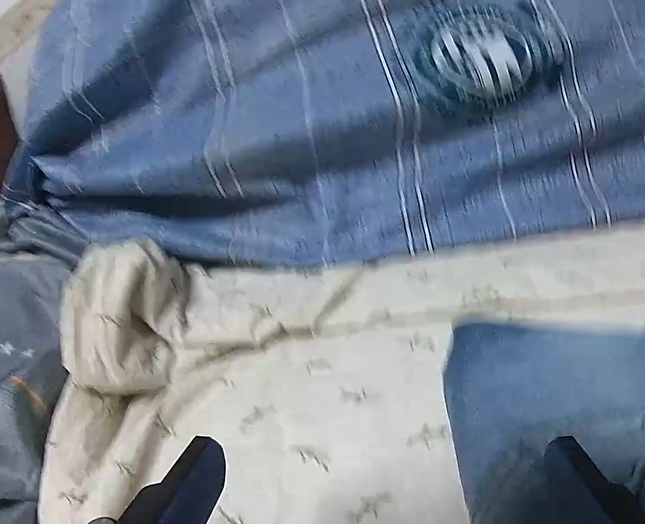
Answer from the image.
* **camera depth of the surface at x=621, y=151:** 30cm.
* **est. distance the surface at x=621, y=151 to the surface at x=176, y=202:** 41cm.
* **the surface at x=507, y=346 distance from the surface at x=516, y=505:** 8cm.
* **the surface at x=176, y=202 depth value:** 38cm.
* **the surface at x=516, y=505 distance from lens:** 12cm.
* **greater camera distance (the surface at x=205, y=394, the surface at x=237, y=190):** The surface at x=237, y=190.
* **camera depth of the surface at x=507, y=346:** 18cm.
